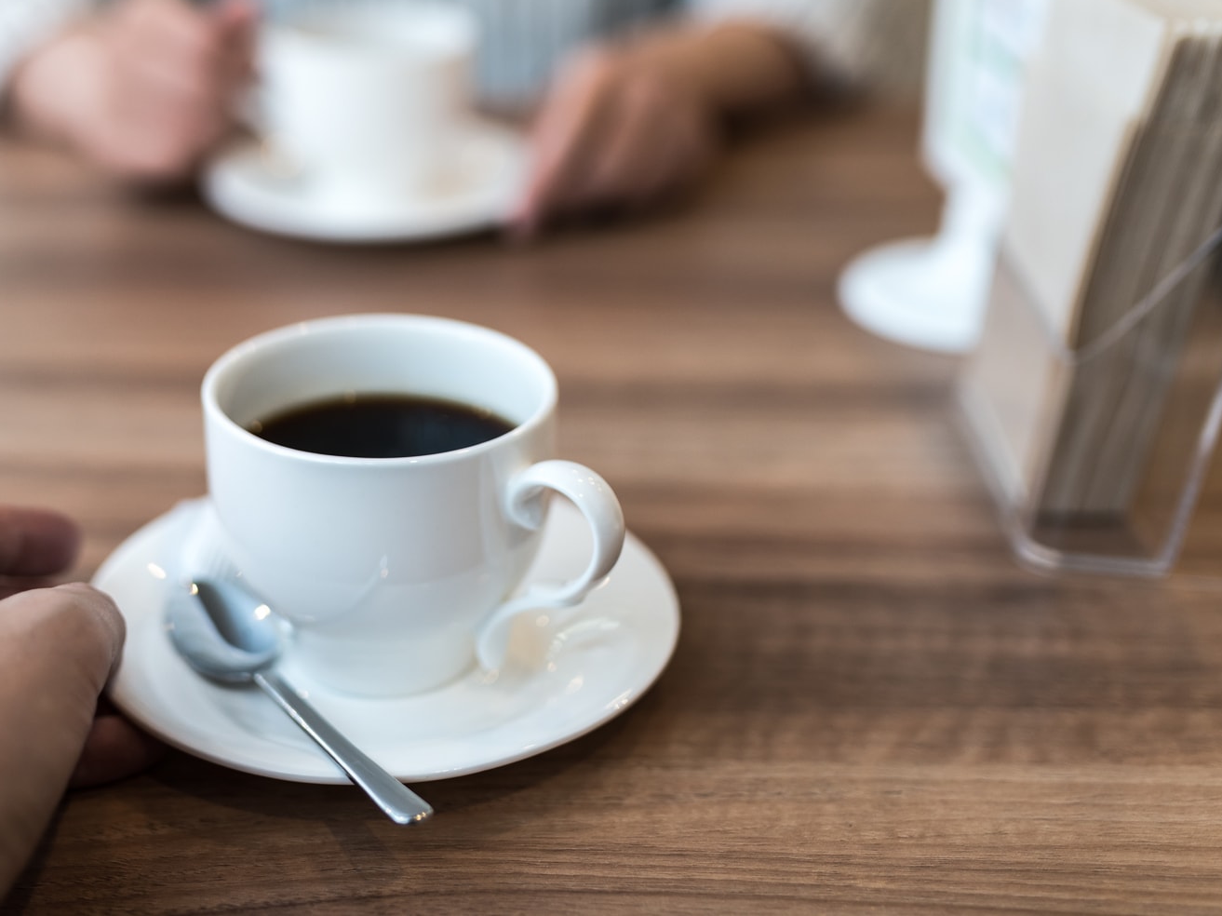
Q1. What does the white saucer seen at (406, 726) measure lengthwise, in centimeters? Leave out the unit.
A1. 14

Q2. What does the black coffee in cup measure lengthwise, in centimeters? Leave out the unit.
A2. 7

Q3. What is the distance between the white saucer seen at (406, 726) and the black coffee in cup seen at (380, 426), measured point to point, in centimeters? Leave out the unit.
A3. 8

